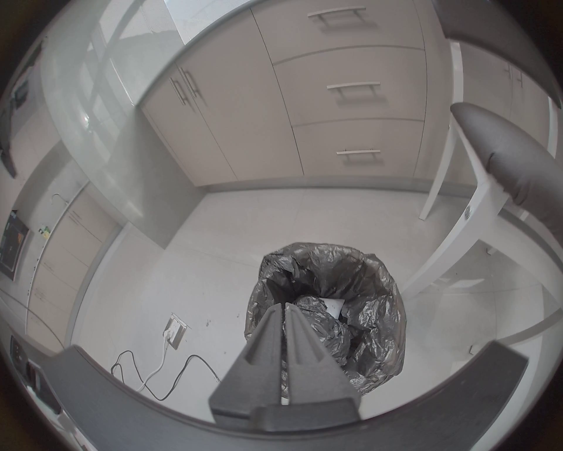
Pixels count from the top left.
From the camera's viewpoint, is the surface at (377, 304) closer in than the surface at (274, 115)?
Answer:
yes
Checking: how far is the surface at (203, 125) from my camera right now? Tell me briefly.
Answer:
576 millimetres.
What's the camera's distance to the surface at (312, 125)? Tell me briefly.
Answer:
Close to 465 millimetres.
In this image, which is closer: the surface at (375, 315) or the surface at (245, 154)? Answer in a sentence.
Answer:
The surface at (375, 315) is nearer the lens.
